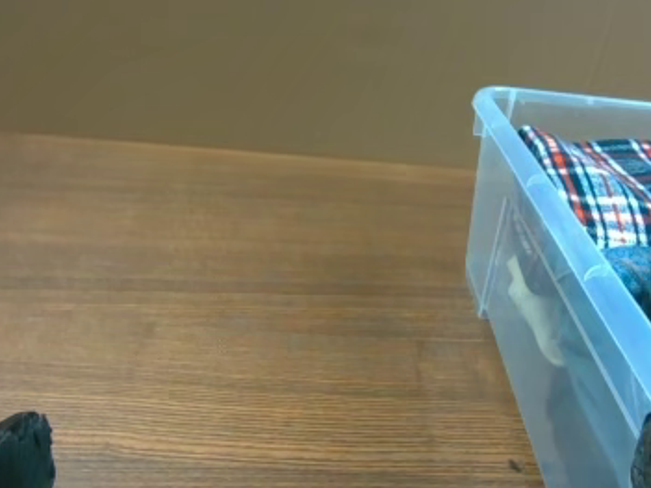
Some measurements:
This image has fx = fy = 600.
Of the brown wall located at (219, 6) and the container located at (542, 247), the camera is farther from the brown wall.
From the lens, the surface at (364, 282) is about 43.6 centimeters away.
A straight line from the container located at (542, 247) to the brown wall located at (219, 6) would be 39.8 centimeters long.
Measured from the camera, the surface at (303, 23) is 54.8 centimeters away.
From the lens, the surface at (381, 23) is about 54.6 centimeters away.
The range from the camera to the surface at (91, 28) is 55.4 centimeters.
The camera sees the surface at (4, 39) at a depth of 56.1 centimeters.
